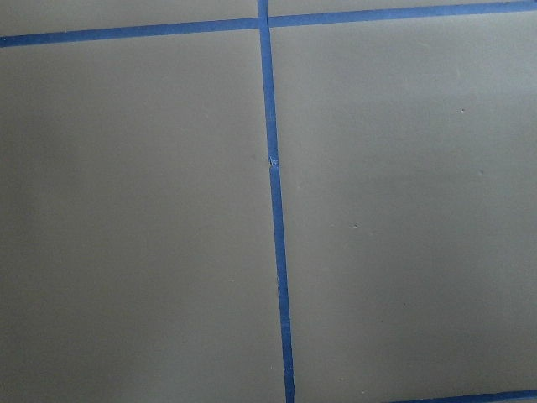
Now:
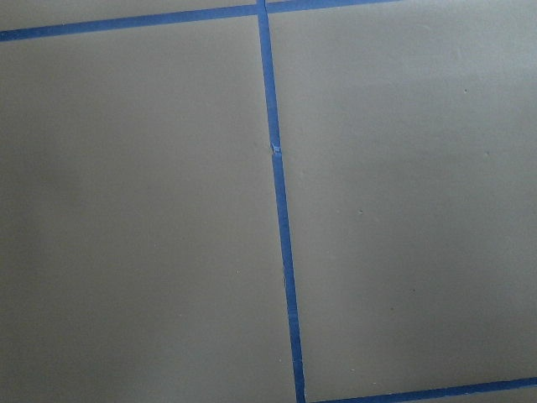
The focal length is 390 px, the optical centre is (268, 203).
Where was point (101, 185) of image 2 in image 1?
[100, 193]
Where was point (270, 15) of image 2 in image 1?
[272, 29]
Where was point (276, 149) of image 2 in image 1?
[274, 162]
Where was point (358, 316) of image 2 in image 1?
[349, 328]
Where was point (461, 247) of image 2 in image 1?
[452, 263]
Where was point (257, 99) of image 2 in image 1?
[256, 112]
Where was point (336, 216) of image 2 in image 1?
[330, 229]
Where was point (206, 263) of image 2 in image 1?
[202, 271]
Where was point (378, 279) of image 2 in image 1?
[370, 292]
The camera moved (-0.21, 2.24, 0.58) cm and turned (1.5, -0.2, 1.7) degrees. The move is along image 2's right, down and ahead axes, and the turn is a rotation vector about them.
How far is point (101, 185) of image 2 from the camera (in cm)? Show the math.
Match in image 1: (100, 193)
Lens distortion: small
Corrected for the turn = (100, 193) rotated by (-1.5, 0.2, -1.7) degrees = (102, 208)
Shift in y = 208 - 185 = 23 px
Pixels from centre = 208 - 203 = 5 px
Depth = (focal length * move down - pixels from centre * move ahead) / shift = (390 * 2.24 - 5 * 0.58) / 23 = (873.6 - 2.9) / 23 = 870.7 / 23 = 37.9 cm
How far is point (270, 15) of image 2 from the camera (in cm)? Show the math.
Match in image 1: (272, 29)
Lens distortion: small
Corrected for the turn = (272, 29) rotated by (-1.5, 0.2, -1.7) degrees = (268, 41)
Shift in y = 41 - 15 = 26 px
Pixels from centre = 41 - 203 = -162 px
Depth = (focal length * move down - pixels from centre * move ahead) / shift = (390 * 2.24 - (-162) * 0.58) / 26 = (873.6 - (-93.96)) / 26 = 967.56 / 26 = 37.2 cm
